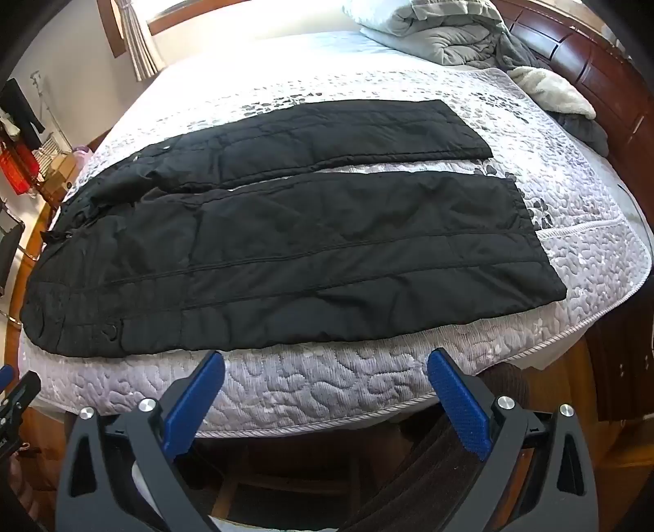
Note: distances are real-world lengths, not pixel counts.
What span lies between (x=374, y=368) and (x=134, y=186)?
406 mm

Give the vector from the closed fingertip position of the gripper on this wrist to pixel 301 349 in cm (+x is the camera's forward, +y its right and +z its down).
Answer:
(7.1, -2.3, 2.1)

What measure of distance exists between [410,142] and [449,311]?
0.25 metres

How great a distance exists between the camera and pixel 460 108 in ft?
1.39

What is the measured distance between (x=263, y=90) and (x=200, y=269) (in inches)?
21.54

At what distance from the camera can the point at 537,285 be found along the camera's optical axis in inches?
7.63

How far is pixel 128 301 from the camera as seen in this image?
0.713ft

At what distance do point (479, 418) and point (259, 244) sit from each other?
9.22 inches

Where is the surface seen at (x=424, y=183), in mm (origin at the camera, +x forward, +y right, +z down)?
(260, 112, -110)

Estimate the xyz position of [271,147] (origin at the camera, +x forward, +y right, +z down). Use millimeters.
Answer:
(326, -83, -193)

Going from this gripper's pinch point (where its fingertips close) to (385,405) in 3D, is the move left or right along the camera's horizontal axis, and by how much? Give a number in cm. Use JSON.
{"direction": "right", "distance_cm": 4.5}

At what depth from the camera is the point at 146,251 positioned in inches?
9.52

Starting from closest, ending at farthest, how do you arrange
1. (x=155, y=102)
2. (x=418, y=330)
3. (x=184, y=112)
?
(x=418, y=330) < (x=184, y=112) < (x=155, y=102)

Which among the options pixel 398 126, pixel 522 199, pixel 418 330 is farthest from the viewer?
pixel 398 126

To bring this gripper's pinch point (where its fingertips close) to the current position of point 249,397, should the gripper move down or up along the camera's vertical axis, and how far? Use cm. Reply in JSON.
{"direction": "down", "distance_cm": 5.9}

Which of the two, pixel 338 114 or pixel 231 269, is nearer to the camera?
pixel 231 269

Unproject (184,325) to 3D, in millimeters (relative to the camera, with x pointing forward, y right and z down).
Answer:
(210, -138, 44)

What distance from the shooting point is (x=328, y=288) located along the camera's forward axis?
22.0 cm

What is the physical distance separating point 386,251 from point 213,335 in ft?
0.58

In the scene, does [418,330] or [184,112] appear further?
[184,112]

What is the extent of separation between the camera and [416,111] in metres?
0.36

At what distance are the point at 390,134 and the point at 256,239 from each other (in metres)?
0.26

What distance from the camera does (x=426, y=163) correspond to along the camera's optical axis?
0.30 meters

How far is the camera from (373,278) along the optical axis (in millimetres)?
218

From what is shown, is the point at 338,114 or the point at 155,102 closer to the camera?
the point at 338,114

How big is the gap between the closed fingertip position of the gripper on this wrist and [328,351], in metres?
0.07

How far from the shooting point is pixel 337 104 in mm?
389
